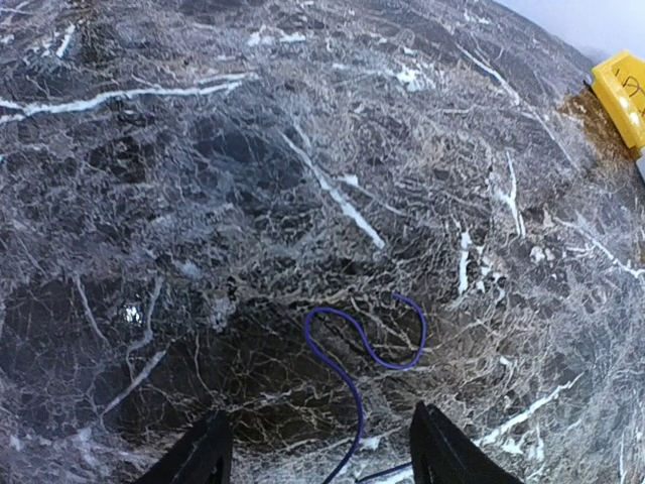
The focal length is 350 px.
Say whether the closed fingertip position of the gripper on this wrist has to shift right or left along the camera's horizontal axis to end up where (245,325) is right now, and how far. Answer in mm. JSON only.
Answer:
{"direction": "left", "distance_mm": 34}

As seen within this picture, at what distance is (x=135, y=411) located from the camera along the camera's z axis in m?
0.129

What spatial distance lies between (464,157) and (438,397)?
0.513ft

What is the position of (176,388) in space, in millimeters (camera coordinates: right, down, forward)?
(-62, 65, 138)

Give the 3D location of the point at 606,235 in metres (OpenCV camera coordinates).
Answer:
(0.271, -0.008, 0.242)

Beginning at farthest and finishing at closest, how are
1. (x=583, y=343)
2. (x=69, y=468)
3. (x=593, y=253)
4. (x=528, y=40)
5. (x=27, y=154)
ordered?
(x=528, y=40) > (x=593, y=253) > (x=583, y=343) > (x=27, y=154) > (x=69, y=468)

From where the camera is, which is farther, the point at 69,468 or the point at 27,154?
the point at 27,154

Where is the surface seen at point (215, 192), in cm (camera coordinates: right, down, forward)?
(-5.1, -2.6, 17.2)

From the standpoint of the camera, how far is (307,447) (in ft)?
0.464

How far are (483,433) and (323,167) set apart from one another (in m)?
0.178

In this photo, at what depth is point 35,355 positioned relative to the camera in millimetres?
124

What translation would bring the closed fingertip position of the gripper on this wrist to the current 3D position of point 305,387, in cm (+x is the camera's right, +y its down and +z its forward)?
(-0.6, 1.3, 5.8)

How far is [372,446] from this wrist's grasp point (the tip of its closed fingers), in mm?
75

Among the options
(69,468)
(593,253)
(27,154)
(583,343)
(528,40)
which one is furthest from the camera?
(528,40)

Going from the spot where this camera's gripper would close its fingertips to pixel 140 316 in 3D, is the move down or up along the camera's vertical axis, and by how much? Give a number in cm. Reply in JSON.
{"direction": "up", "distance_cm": 2.1}

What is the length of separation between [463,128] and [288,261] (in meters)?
0.166

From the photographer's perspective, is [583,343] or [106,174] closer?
[106,174]

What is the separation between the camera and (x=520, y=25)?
1.110 ft

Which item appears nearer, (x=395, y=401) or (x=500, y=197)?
(x=395, y=401)

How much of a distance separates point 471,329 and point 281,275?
0.111 meters

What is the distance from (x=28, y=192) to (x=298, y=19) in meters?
0.225

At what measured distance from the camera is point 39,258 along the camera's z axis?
0.455ft

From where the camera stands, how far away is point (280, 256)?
0.169 meters

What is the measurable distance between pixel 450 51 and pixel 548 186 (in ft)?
0.479

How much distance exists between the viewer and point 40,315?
13.1 cm

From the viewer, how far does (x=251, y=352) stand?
5.94 inches

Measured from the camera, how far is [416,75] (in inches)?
9.37
